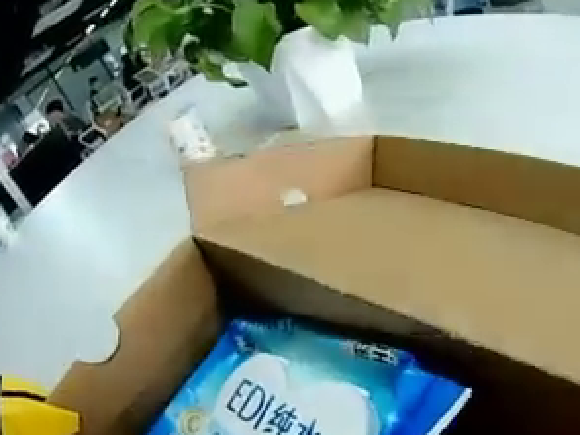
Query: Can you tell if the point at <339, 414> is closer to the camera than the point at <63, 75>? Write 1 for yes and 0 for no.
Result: 1
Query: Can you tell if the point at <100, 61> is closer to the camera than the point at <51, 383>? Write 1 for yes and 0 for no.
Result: 0
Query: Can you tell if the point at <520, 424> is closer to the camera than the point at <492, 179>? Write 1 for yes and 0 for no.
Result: 1
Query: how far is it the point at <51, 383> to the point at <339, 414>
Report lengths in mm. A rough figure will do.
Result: 368 millimetres
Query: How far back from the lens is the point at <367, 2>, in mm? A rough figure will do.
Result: 434 millimetres
